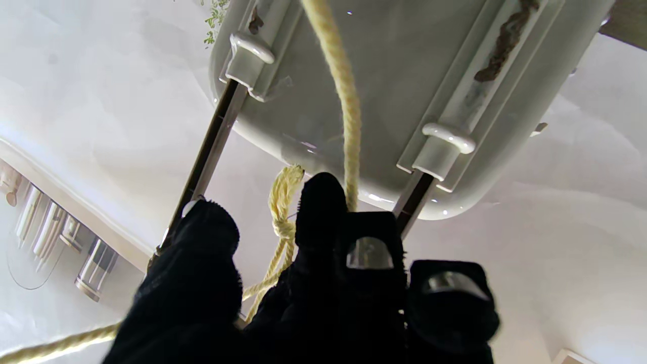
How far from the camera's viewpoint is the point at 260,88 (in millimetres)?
135

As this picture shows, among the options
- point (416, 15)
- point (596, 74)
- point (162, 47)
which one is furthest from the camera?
point (162, 47)

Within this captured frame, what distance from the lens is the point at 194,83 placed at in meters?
0.431

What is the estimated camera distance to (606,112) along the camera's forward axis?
1.042 feet

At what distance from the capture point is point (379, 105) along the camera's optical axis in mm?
137

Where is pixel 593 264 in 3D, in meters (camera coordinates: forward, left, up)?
(0.332, -0.343, -0.083)

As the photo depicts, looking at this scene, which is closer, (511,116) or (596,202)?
(511,116)

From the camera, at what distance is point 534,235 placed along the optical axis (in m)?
0.344

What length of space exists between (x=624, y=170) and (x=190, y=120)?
580mm

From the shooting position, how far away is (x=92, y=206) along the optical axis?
0.473 m

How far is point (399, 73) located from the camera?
13.4cm

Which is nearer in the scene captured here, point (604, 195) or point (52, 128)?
point (604, 195)

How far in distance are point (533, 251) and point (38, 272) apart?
2.588ft

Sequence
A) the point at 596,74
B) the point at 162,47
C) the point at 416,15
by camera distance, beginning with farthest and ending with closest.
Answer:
the point at 162,47, the point at 596,74, the point at 416,15

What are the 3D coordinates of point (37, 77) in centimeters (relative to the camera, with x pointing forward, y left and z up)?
(47.9, 48.9, 21.0)

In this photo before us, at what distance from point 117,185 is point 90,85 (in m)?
0.177

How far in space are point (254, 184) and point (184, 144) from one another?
130 millimetres

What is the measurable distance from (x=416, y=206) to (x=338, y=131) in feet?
0.176

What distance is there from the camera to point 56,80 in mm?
474

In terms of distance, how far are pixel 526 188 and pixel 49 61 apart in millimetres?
776

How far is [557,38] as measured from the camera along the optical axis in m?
0.129

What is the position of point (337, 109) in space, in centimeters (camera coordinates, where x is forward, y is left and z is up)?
(14.0, -1.2, 4.4)
